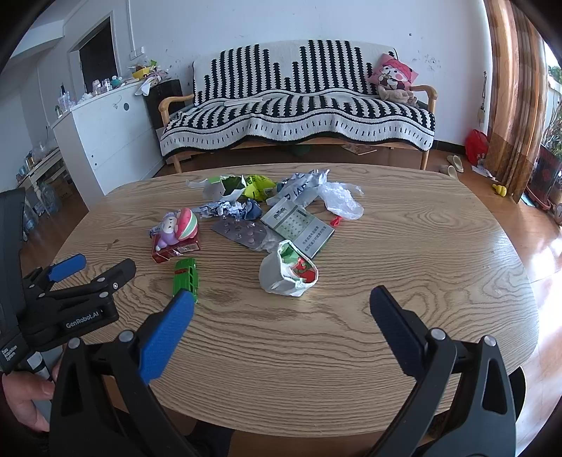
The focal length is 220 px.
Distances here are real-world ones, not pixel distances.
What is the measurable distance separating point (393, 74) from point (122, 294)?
1.748 m

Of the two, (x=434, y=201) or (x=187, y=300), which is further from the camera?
(x=434, y=201)

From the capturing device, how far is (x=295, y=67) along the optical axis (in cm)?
123.4

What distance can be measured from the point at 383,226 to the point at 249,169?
1.172 ft

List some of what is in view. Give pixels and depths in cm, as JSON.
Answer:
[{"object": "crumpled white paper cup", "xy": [288, 272], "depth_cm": 22.7}, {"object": "green toy car", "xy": [187, 278], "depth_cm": 27.4}, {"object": "striped sofa", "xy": [299, 102], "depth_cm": 103.1}, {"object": "green-white box", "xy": [299, 225], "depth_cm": 32.4}, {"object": "oval wooden table", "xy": [439, 246], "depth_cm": 29.7}, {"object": "red box", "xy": [176, 248], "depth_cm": 32.3}]

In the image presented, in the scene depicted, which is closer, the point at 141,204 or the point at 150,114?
the point at 141,204

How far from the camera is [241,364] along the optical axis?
0.208 m

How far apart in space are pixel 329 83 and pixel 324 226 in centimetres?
143.7

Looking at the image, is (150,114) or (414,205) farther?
(150,114)

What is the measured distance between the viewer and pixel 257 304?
0.266 m

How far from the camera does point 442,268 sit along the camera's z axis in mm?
266

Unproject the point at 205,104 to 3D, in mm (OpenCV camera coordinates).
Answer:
(-583, -958, 1369)

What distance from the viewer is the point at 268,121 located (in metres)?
1.011

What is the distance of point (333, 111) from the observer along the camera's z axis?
0.958m

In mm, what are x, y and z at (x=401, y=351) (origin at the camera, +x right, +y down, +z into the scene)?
(50, 50, 69)

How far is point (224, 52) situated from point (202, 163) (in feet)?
3.162

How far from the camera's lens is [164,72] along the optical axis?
1.273 m

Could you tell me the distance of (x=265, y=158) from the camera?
5.211 ft
